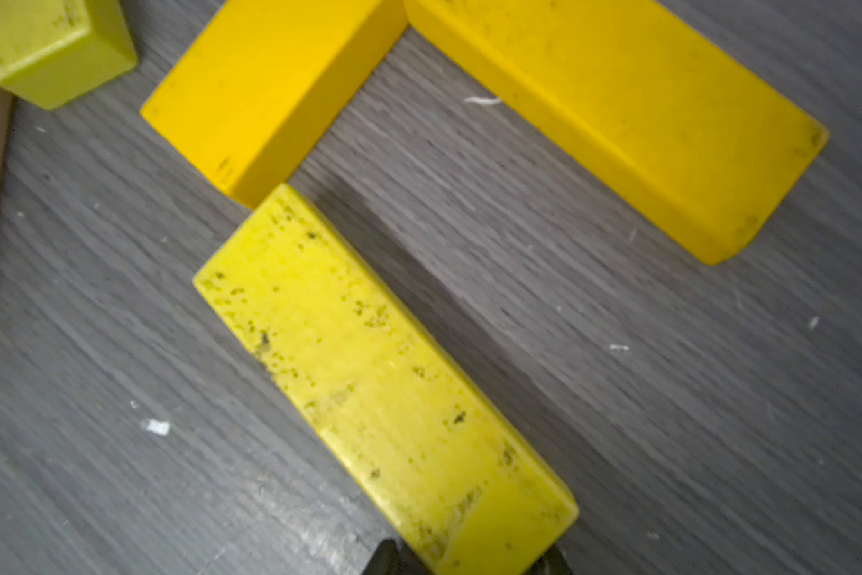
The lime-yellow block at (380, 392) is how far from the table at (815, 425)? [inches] about 3.7 in
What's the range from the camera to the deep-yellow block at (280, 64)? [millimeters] about 96 mm
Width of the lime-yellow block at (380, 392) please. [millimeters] about 29 mm
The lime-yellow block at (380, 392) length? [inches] about 3.4 in
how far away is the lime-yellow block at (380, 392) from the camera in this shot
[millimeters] about 87 mm
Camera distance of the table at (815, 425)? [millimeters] about 93 mm
